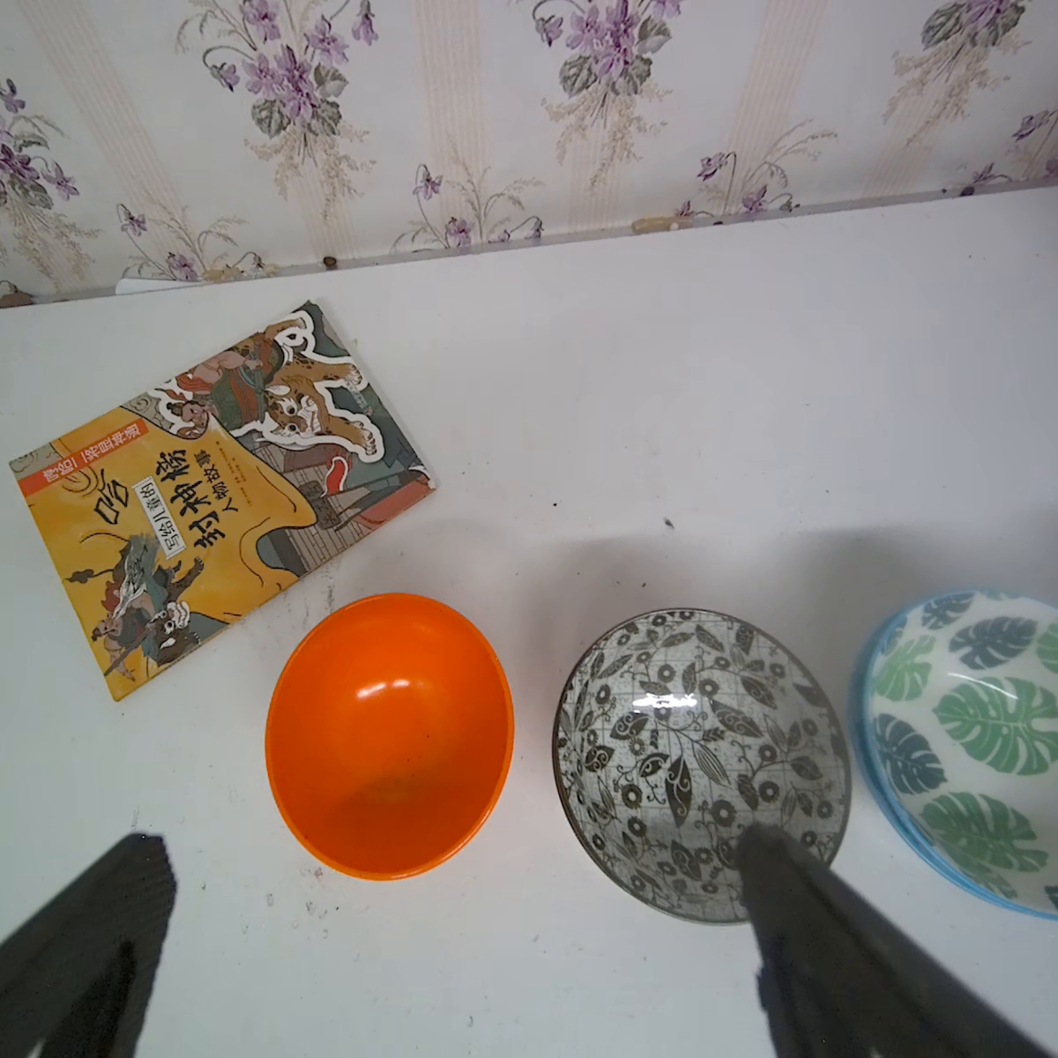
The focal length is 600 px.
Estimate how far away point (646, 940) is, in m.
0.29
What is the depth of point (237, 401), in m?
0.41
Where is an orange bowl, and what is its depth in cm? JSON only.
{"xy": [390, 733], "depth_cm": 30.7}
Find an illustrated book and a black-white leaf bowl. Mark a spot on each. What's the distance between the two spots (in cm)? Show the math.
Illustrated book: pixel (220, 494), depth ≈ 39.3 cm
Black-white leaf bowl: pixel (702, 752), depth ≈ 29.2 cm
Difference in the image plane ≈ 30.3 cm
Depth difference = 39.3 - 29.2 = 10.1 cm
Total distance = sqrt(difference in the image plane^2 + depth difference^2) = sqrt(30.3^2 + 10.1^2) = 31.9 cm
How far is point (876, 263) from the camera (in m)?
0.43
